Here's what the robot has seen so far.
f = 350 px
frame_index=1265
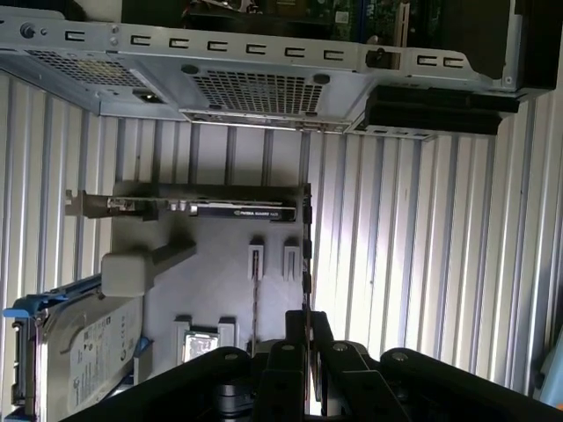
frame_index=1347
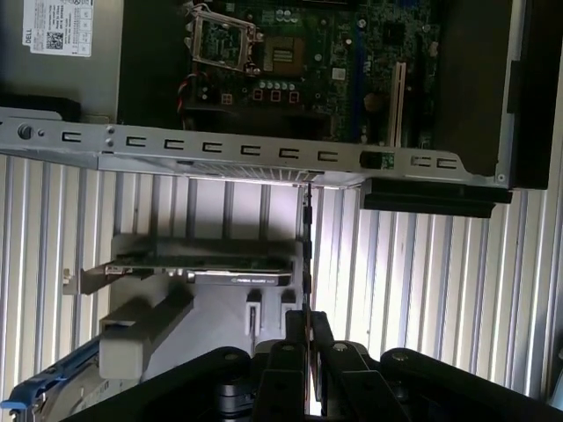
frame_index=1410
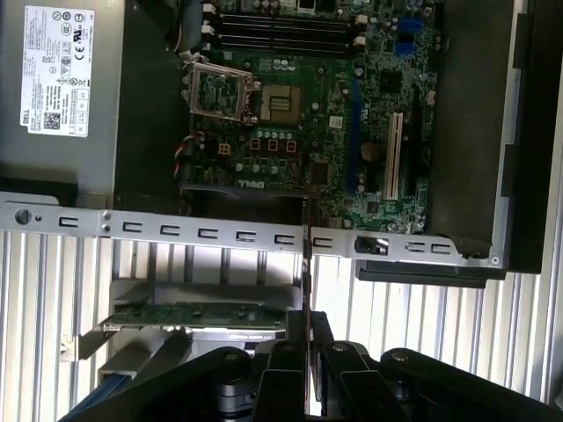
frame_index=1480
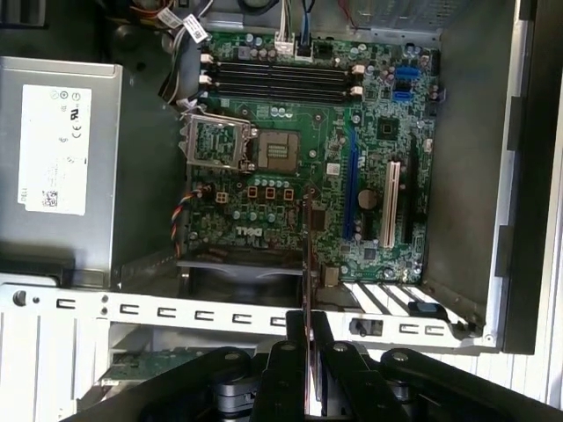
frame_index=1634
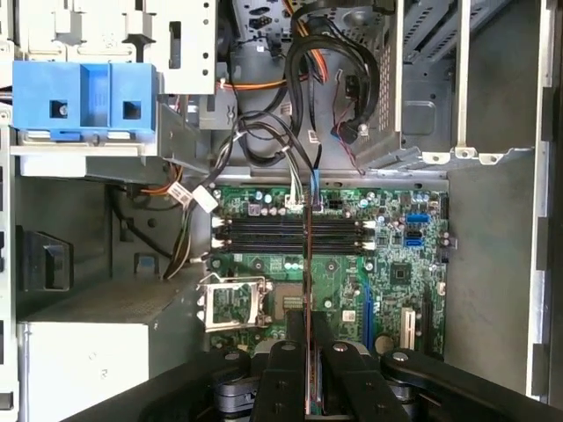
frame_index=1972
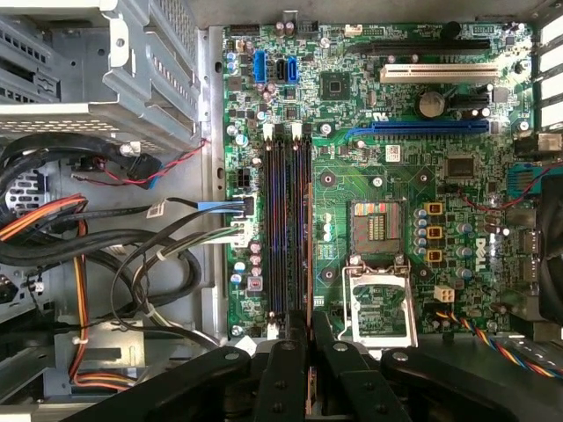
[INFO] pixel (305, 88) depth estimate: 26.9cm.
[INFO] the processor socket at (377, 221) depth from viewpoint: 27.4cm.
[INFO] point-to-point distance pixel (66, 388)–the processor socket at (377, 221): 28.6cm.
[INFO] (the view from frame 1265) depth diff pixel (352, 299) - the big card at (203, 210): 8.3cm.
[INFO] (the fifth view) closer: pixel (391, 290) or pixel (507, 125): Pixel (507, 125).
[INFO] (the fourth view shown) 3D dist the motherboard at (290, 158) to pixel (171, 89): 14.1cm.
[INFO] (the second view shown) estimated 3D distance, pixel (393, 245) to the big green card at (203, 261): 19.8cm.
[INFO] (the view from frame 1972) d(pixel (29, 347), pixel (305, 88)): 27.3cm.
